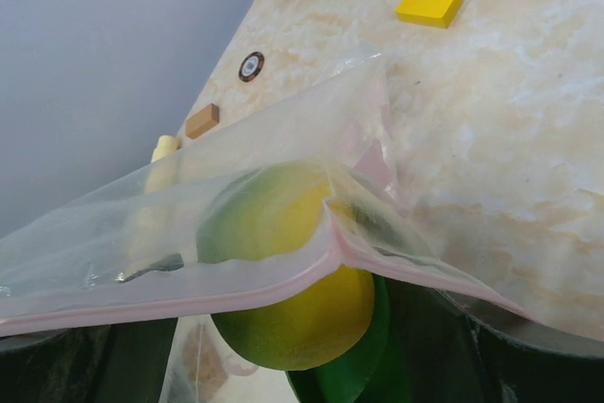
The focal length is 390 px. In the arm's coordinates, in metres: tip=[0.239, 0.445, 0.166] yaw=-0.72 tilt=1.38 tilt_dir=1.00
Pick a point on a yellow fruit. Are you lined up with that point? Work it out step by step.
Yellow fruit: pixel (310, 304)
Where the gripper would land if lowered vertically: (425, 318)
Offset right in the image ≈ 0.028 m (as if seen from straight overhead; perspective puts the point's pixel left of the landing spot)
Offset up in the image ≈ -0.025 m (as if seen from straight overhead; perspective puts the point's pixel above the landing spot)
Image right, in the arm's axes = (cos(yaw), sin(yaw)) = (cos(-0.72), sin(-0.72)) = (0.752, -0.659)
Image up, in the arm's axes = (-sin(yaw), cos(yaw)) = (0.659, 0.752)
Move = offset right × image right + offset up × image up = 0.028 × (0.752, -0.659) + (-0.025) × (0.659, 0.752) = (0.005, -0.037) m
Goal = tip + move = (0.239, 0.445) + (0.005, -0.037) = (0.244, 0.408) m
Length of the move = √(0.005² + (-0.037)²) = 0.037 m
Lined up (within 0.02 m)? 0.037 ≥ 0.02, so no
